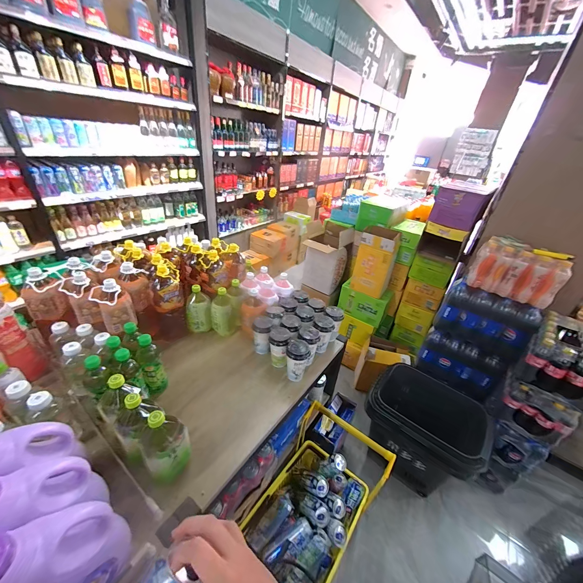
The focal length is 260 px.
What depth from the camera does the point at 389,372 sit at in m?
1.488

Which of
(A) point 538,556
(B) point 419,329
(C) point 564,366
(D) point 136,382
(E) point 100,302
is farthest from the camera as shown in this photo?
(B) point 419,329

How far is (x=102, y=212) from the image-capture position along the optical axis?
1.932 metres

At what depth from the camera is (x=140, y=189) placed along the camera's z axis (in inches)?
82.23

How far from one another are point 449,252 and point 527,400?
86.5cm

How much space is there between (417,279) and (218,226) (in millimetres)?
2031

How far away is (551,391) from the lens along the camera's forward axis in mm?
1104

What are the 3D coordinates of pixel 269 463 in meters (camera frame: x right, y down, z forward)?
(-0.069, 0.545, 0.815)

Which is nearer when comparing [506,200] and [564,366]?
[564,366]

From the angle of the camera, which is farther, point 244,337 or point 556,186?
point 556,186

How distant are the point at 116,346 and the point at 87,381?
0.104 meters

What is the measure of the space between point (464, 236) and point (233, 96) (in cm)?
223.8

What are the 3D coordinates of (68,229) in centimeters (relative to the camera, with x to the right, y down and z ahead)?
(-156.7, -43.7, 180.7)

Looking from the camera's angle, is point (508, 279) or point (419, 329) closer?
point (508, 279)

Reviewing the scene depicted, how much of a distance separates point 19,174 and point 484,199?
267.8cm

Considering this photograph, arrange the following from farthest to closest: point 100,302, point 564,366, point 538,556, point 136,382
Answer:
point 538,556 > point 564,366 > point 100,302 > point 136,382

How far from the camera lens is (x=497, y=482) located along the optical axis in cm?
137.1

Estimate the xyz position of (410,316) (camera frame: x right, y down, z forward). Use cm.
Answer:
(90.5, 18.7, 196.3)

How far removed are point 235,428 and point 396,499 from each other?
112.8 centimetres

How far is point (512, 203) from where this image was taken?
139.3 centimetres

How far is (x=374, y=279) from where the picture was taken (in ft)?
5.851

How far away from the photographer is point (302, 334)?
90.8cm

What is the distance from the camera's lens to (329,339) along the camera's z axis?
3.427 ft
